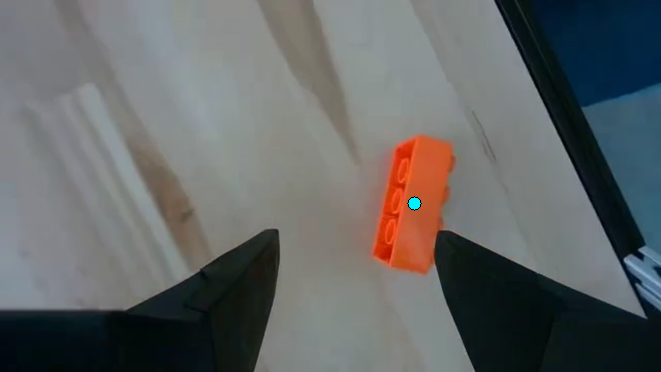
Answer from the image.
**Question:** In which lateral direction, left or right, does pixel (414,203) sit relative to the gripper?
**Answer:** right

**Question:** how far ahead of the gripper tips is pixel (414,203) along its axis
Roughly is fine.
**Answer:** 5 centimeters

